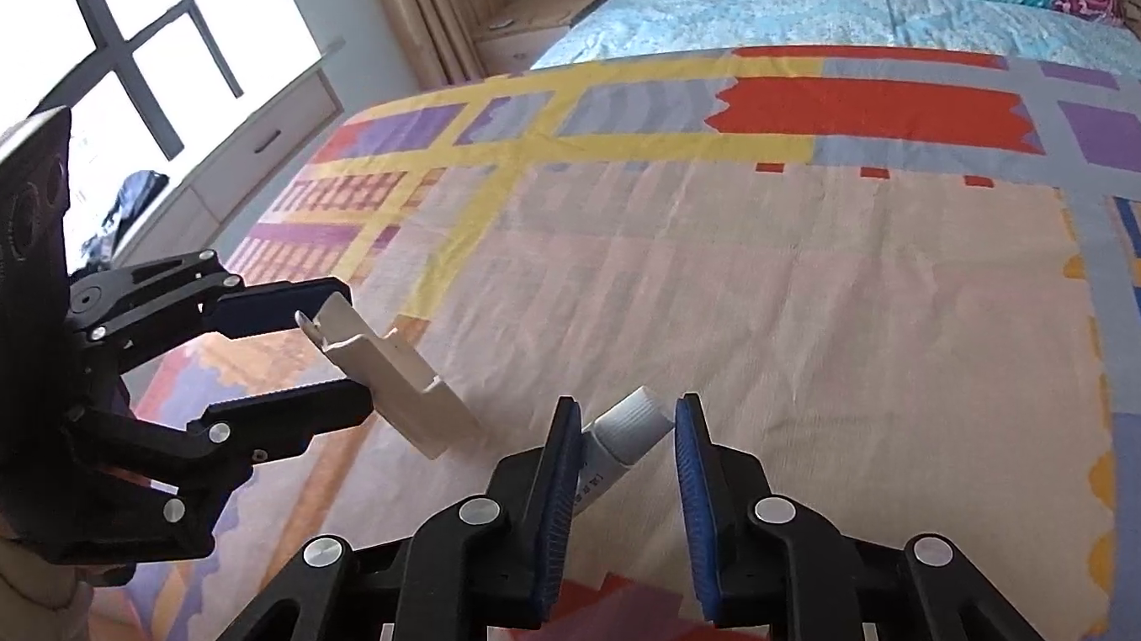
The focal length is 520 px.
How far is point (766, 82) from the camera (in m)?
0.288
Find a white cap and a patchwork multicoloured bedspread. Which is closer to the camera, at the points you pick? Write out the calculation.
White cap: at (635, 424), depth ≈ 12.1 cm
Patchwork multicoloured bedspread: at (1005, 306), depth ≈ 15.6 cm
Comparison: 12.1 < 15.6
Closer: white cap
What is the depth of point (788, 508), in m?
0.078
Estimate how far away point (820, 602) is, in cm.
5.7
